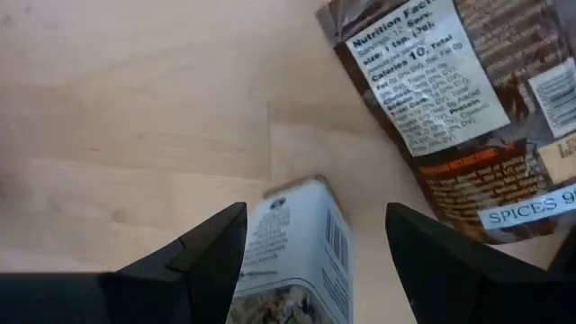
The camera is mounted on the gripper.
**Question:** Determine how far the end effector tips are from the dark brown packet.
**Answer:** Looks like 8.1 centimeters.

